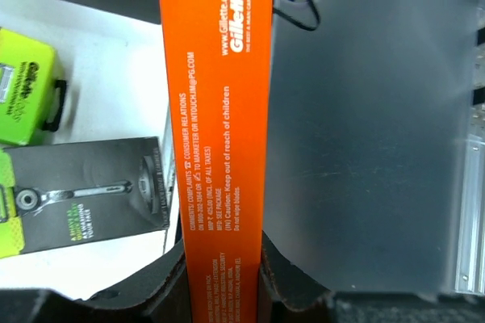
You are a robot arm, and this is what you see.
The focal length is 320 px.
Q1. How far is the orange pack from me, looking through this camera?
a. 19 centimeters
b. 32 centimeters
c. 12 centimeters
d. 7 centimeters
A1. d

